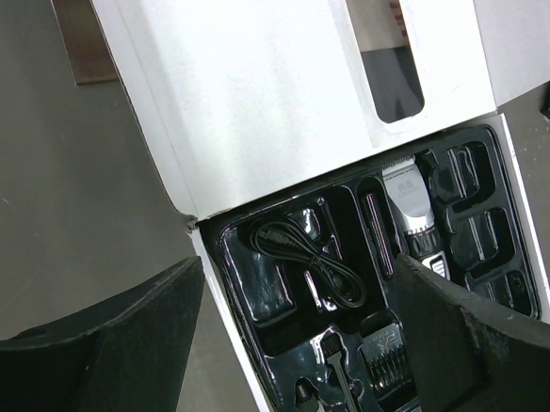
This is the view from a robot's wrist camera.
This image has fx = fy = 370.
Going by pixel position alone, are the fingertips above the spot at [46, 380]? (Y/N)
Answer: Y.
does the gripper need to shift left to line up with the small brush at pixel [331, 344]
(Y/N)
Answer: N
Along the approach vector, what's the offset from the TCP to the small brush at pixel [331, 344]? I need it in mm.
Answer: Around 20 mm forward.
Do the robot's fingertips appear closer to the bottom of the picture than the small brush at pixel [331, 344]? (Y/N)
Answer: N.
